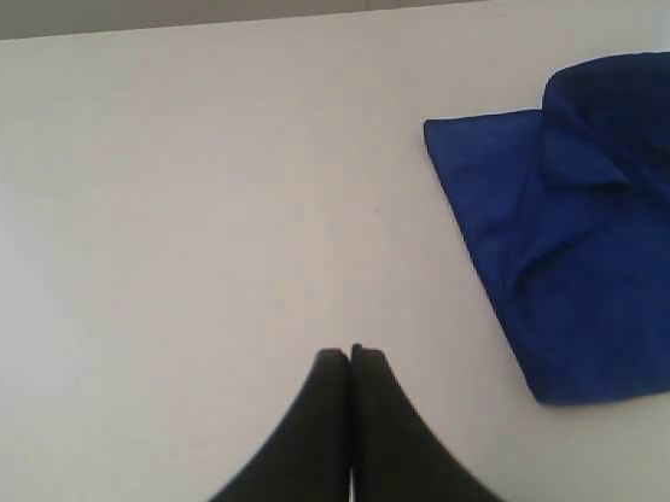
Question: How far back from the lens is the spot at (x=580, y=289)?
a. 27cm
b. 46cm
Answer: b

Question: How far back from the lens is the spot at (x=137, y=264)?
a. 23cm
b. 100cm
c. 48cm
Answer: c

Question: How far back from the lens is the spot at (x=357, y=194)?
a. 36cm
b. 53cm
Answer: b

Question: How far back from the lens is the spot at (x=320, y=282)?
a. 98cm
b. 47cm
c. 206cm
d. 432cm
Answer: b

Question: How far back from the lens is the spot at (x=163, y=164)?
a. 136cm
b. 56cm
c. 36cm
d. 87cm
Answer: b

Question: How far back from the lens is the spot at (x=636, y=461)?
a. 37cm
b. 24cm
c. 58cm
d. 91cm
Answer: a

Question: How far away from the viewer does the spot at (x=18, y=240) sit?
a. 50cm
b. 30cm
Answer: a

